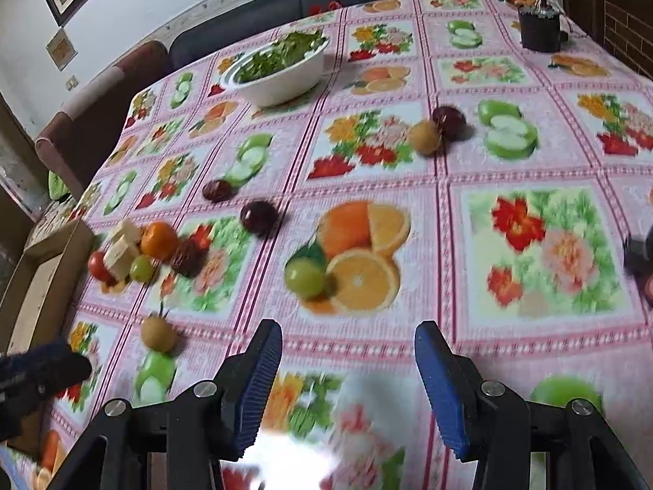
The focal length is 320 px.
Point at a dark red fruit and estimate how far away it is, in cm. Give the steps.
Pixel: (258, 216)
Edge pixels: (250, 232), (265, 201)
Size in the image = √((265 - 250)² + (232 - 201)²) = 34 px
Real size ≈ 2.6 cm
Distance from the camera = focal length × real size / size in the image = 320 × 2.6 / 34 = 24.5 cm
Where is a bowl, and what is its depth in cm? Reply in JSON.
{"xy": [269, 91], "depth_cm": 33.8}
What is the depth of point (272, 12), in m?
1.186
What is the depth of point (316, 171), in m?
0.268
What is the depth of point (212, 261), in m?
0.239
